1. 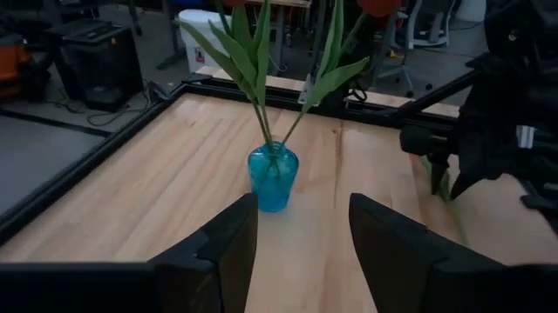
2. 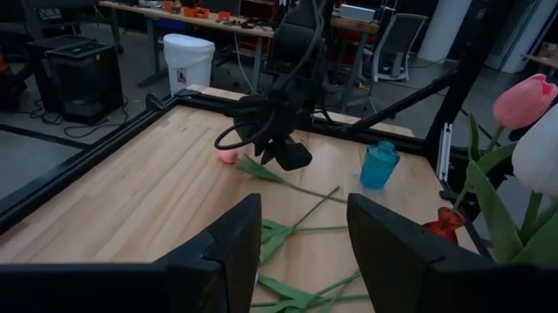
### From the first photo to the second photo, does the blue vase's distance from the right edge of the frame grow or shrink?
shrink

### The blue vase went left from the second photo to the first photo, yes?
yes

